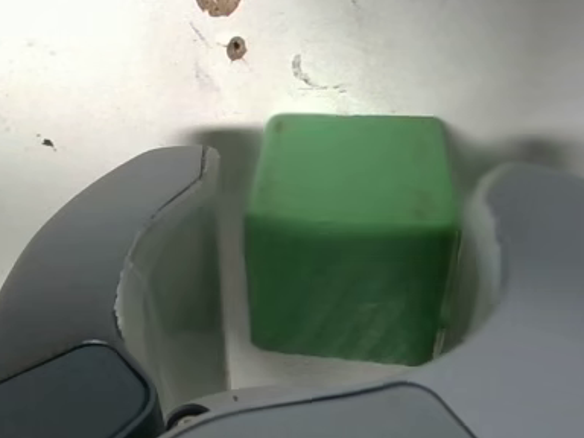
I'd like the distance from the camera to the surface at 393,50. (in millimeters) Seen from the camera, the surface at 393,50 lies at a depth of 132 mm.
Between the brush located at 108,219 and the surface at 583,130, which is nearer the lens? This image doesn't seem to have a brush in it.
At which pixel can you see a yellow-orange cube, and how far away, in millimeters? No yellow-orange cube in view, so I can't say.
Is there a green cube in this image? yep
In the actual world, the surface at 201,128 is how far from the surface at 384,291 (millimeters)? The Euclidean distance from the surface at 201,128 to the surface at 384,291 measures 63 mm.
